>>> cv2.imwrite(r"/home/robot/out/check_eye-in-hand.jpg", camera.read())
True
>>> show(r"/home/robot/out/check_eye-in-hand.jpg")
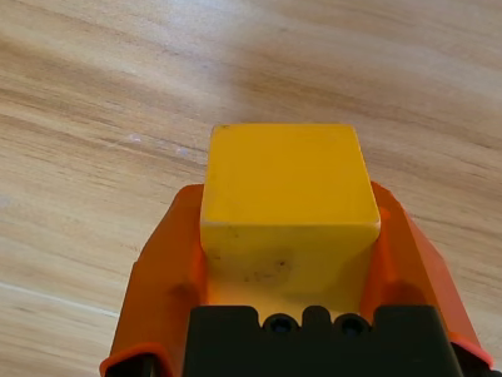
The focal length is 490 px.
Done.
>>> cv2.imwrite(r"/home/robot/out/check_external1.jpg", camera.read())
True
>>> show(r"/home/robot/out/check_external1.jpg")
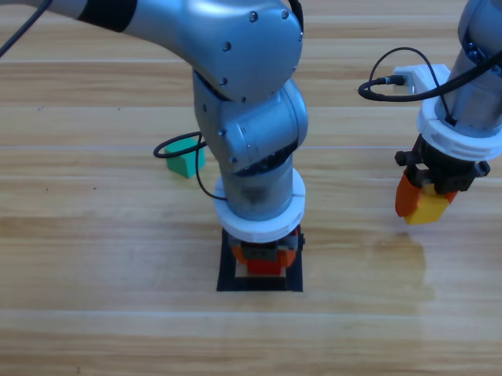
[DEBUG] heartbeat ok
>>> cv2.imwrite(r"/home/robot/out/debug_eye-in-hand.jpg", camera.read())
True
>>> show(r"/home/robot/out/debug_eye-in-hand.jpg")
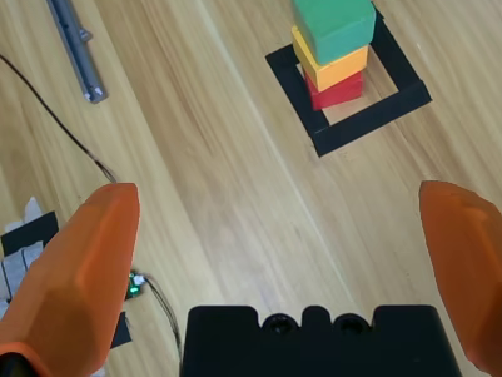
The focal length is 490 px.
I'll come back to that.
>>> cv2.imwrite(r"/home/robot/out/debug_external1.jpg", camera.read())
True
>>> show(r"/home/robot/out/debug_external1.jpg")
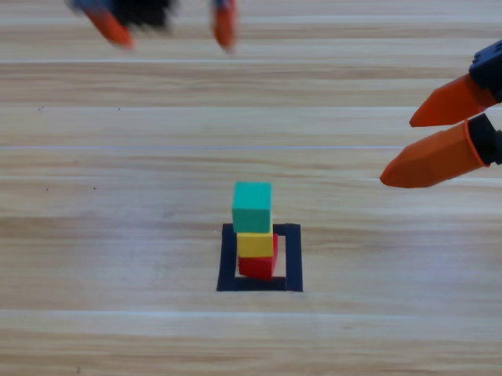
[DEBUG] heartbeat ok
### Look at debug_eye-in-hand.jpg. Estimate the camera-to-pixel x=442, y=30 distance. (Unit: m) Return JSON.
{"result_m": 0.40}

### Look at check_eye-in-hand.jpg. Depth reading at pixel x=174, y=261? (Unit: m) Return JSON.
{"result_m": 0.11}

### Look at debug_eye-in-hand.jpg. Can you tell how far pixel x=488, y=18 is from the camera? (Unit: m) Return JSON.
{"result_m": 0.39}

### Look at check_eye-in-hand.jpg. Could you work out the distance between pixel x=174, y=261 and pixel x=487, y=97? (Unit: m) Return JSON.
{"result_m": 0.12}

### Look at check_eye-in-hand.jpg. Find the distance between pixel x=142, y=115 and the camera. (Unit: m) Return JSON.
{"result_m": 0.18}

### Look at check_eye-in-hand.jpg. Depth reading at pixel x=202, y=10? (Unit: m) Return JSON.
{"result_m": 0.16}

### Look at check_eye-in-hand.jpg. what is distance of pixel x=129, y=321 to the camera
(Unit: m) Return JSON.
{"result_m": 0.10}

